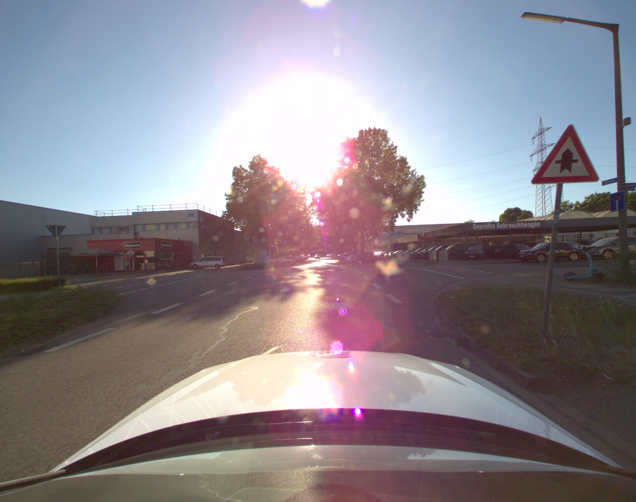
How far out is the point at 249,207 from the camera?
44593 mm

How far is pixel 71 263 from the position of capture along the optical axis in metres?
28.9

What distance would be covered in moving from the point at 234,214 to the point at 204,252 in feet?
24.8

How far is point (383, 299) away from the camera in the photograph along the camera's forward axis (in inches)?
324

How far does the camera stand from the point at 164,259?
3672cm

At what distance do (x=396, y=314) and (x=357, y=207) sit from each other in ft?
96.1

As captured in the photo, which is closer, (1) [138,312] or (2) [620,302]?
(2) [620,302]

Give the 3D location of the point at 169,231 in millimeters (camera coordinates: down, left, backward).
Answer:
(-2883, 22157, -38773)

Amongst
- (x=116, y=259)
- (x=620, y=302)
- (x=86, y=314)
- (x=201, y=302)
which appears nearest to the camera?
(x=620, y=302)

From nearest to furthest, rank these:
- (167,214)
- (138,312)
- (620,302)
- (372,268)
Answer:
(620,302) < (138,312) < (372,268) < (167,214)

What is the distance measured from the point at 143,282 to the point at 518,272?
23.7 metres

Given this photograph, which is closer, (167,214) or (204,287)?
(204,287)

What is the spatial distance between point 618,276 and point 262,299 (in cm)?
1136

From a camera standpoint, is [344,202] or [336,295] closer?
[336,295]

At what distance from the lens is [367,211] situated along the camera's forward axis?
3639 centimetres

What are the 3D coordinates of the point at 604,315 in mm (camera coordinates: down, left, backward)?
(1132, -5135, -4345)

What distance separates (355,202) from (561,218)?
23632 mm

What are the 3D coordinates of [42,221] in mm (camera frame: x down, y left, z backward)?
(-4665, 43913, -42269)

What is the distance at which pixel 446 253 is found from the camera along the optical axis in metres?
27.0

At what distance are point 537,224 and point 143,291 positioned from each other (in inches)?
1459

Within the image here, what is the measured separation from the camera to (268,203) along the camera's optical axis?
44.9 metres

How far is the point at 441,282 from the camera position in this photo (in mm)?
11645

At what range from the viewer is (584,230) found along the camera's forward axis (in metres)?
39.0
